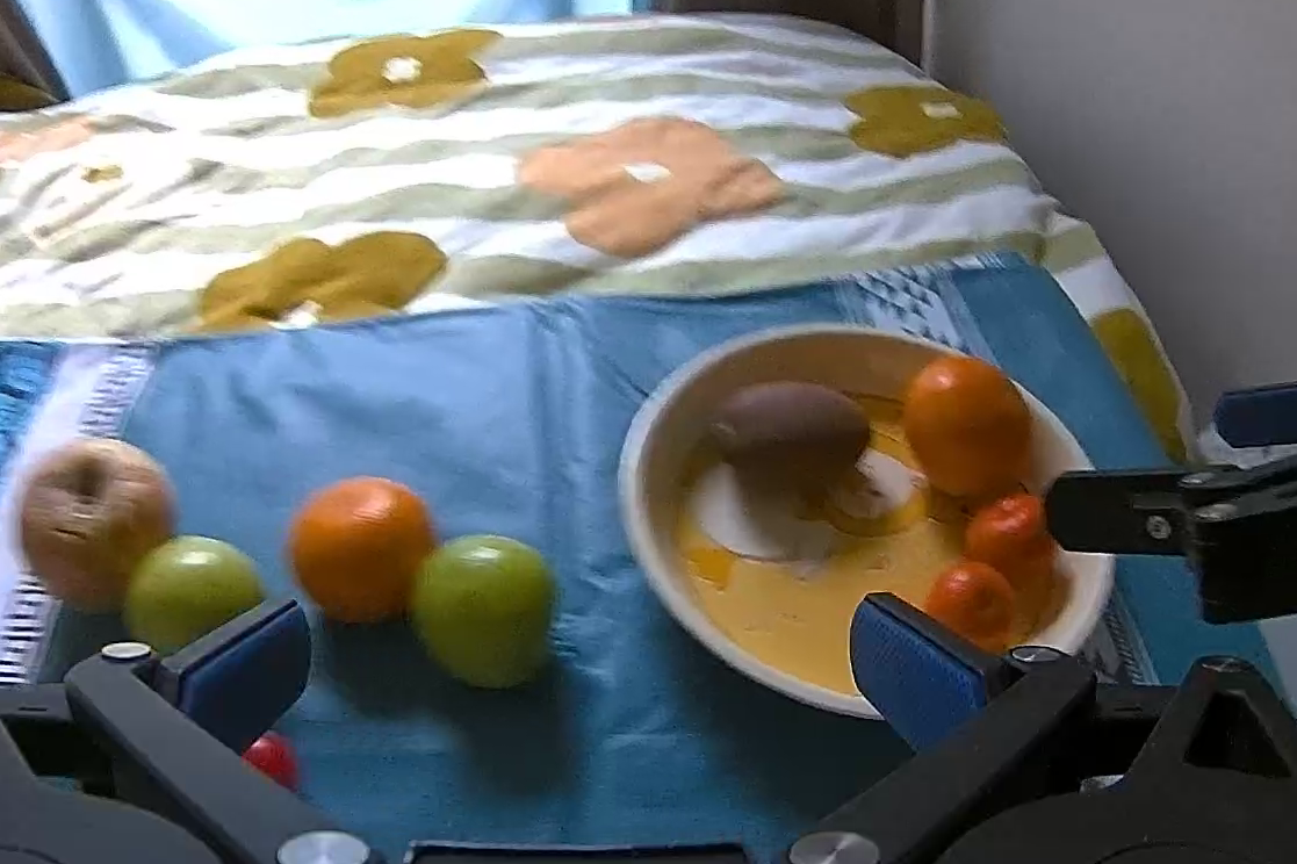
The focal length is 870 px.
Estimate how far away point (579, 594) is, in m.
0.34
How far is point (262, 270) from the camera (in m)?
0.86
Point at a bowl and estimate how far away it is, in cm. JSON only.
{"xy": [862, 361], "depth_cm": 39.8}
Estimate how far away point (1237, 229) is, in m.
0.76
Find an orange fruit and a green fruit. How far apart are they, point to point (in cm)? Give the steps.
Orange fruit: at (359, 534), depth ≈ 31.1 cm
Green fruit: at (481, 607), depth ≈ 28.6 cm
Difference across the image ≈ 5.2 cm
Depth difference = 31.1 - 28.6 = 2.5 cm
Distance = √(difference across the image² + depth difference²) = √(5.2² + 2.5²) = 5.8 cm
